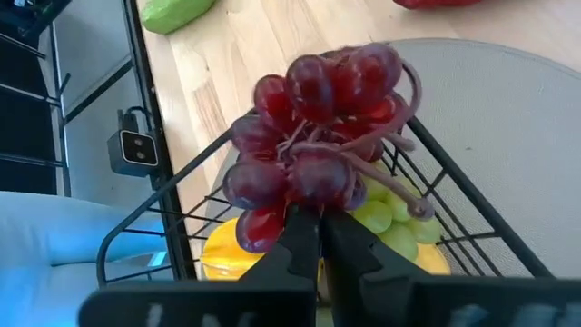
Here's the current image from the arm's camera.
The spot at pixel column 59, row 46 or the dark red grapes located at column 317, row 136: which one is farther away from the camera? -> the spot at pixel column 59, row 46
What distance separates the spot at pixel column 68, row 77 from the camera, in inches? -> around 84.4 inches
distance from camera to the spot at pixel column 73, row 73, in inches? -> around 83.6 inches
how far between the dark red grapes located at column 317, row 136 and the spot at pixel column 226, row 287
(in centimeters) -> around 7.8 centimeters
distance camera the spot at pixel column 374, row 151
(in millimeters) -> around 112 millimeters
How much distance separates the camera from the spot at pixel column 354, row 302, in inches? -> around 2.6 inches
